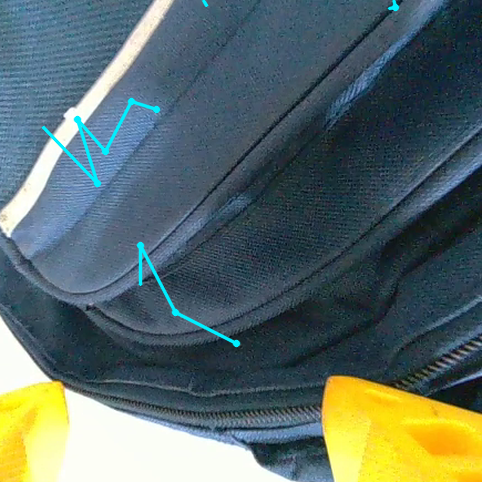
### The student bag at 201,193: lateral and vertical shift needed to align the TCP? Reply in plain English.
Correction is 0.002 m to the right and 0.031 m up.

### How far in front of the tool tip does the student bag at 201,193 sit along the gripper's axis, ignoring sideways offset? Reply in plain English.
Around 0.047 m forward.

